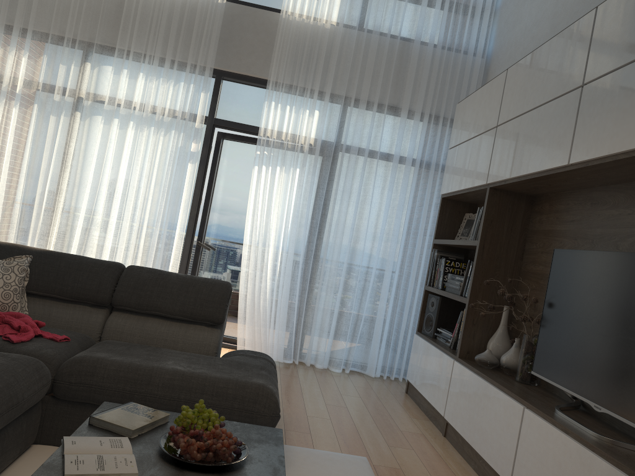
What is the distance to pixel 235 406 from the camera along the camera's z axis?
2446 mm

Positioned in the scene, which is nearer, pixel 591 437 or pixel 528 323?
pixel 591 437

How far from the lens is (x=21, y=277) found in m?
2.98

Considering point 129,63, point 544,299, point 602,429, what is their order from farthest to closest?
1. point 129,63
2. point 544,299
3. point 602,429

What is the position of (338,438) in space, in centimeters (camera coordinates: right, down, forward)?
(12, 117, 321)

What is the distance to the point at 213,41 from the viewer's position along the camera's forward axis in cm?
479

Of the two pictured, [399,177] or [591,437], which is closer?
[591,437]

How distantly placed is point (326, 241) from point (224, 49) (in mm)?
1959

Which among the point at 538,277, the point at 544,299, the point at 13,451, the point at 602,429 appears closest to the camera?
the point at 13,451

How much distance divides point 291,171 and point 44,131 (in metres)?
2.16

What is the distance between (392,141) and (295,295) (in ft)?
5.43

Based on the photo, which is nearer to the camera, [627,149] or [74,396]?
[627,149]

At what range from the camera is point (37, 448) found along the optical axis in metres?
2.36

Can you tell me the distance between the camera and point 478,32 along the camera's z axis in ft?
16.7

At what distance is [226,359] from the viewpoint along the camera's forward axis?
115 inches

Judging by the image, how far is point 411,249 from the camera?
16.7 feet

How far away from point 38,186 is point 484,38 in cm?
412

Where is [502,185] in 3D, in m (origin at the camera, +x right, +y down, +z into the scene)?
(1.16, -0.33, 3.45)

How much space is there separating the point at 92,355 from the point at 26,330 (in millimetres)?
369

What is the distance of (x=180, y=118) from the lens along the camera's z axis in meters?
4.77

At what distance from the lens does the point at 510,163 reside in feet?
10.9

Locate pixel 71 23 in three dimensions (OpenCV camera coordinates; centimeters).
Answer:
(-209, -182, 466)

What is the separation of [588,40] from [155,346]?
2742 mm
